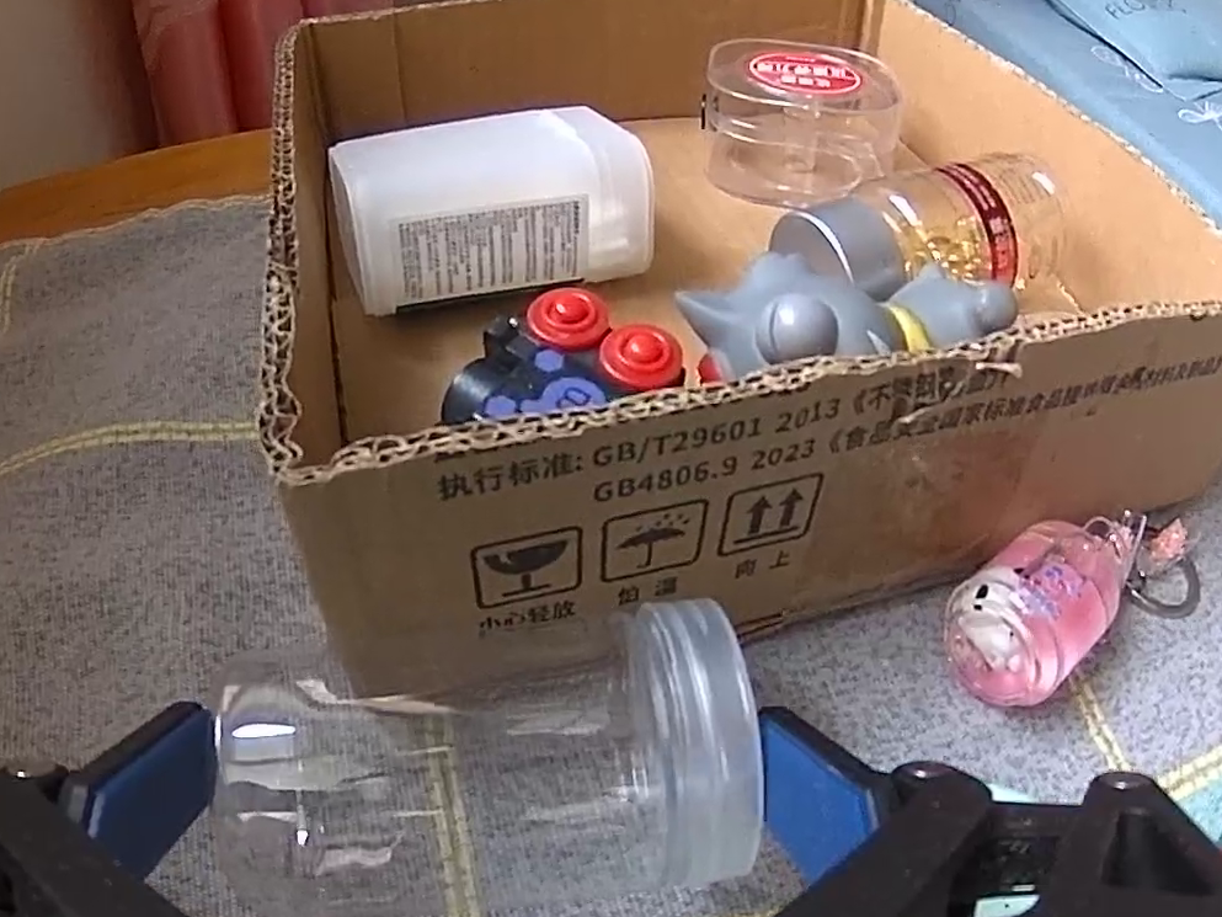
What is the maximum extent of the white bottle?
Approximately 3.4 in
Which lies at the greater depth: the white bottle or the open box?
The white bottle
